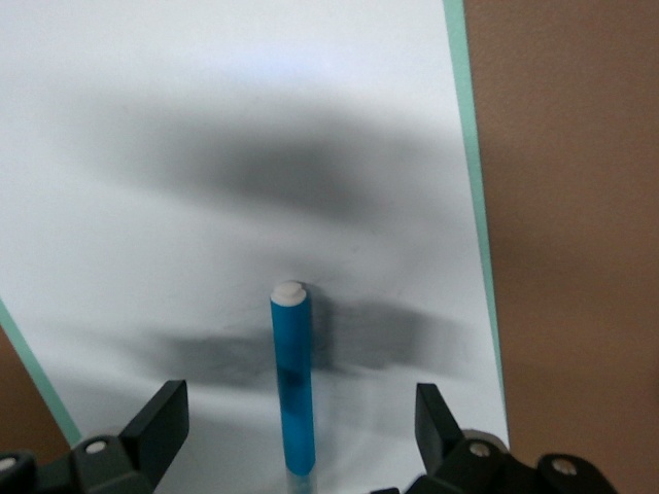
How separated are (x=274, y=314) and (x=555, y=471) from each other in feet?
0.372

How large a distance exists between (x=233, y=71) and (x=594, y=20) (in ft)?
0.455

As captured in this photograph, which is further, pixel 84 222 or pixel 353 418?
pixel 353 418

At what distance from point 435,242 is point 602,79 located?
91mm

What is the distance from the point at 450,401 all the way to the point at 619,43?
0.565 ft

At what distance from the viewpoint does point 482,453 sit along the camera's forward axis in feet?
0.339

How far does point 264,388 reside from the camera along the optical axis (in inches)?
7.74

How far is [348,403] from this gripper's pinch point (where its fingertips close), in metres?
0.046

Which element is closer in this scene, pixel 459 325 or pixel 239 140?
pixel 239 140

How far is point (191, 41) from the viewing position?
0.484 feet

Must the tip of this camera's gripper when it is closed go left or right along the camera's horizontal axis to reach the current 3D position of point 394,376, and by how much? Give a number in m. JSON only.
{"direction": "right", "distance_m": 0.042}

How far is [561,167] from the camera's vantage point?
0.548 ft

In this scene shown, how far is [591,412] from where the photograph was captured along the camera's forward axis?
20.8cm

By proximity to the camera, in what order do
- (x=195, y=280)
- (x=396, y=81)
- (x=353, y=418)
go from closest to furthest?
(x=396, y=81)
(x=195, y=280)
(x=353, y=418)

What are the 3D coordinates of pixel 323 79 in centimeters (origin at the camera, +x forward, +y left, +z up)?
(15.3, 0.3, 6.5)

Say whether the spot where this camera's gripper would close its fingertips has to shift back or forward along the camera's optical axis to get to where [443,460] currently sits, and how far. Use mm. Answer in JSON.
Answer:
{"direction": "back", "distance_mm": 50}

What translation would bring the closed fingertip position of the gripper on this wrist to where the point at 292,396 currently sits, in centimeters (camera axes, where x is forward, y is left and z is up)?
(2.1, 0.7, -0.9)

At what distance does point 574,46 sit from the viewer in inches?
6.01

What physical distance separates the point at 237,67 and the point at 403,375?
0.156 meters

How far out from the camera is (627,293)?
0.187 metres

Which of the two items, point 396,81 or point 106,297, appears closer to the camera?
point 396,81

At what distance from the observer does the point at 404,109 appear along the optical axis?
0.515ft

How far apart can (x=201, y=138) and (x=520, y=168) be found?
0.132m

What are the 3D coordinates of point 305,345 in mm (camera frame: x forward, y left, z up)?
(177, 12, -43)

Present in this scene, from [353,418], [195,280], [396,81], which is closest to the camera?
[396,81]

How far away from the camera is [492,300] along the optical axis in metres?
0.185

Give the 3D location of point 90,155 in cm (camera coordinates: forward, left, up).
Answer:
(15.9, 9.7, 3.8)
